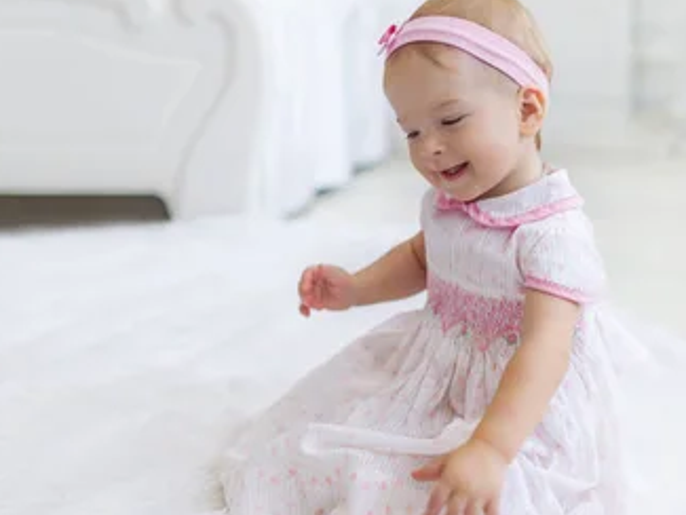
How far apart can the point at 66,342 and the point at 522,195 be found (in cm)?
90

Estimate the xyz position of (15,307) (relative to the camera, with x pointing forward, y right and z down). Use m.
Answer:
(2.16, -0.48, 0.07)

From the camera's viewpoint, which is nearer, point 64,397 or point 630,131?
point 64,397

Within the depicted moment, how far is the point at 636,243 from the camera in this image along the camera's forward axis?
112 inches

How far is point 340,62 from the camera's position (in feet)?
11.6

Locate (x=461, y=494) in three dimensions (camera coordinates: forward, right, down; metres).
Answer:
(1.04, 0.09, 0.17)

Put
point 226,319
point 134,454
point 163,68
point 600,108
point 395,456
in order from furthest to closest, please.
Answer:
point 600,108
point 163,68
point 226,319
point 134,454
point 395,456

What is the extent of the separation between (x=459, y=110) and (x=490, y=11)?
0.30 feet

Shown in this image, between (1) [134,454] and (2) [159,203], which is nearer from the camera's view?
(1) [134,454]

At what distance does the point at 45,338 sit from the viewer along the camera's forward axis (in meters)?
1.97

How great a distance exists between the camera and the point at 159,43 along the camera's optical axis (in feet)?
9.35

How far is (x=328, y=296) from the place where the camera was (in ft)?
4.57

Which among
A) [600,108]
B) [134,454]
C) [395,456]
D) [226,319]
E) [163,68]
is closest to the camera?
[395,456]

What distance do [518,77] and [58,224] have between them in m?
1.94

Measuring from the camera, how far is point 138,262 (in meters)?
2.49

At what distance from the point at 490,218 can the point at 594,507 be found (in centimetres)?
26

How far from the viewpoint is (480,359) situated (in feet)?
4.09

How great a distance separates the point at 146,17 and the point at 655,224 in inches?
45.3

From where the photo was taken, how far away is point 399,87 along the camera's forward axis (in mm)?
1182

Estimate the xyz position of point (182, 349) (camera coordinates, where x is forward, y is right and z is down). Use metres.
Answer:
(1.91, -0.21, 0.12)

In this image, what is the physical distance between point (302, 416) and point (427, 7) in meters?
0.41

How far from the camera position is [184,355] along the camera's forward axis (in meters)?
1.87

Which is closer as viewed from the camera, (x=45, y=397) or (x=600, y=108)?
(x=45, y=397)
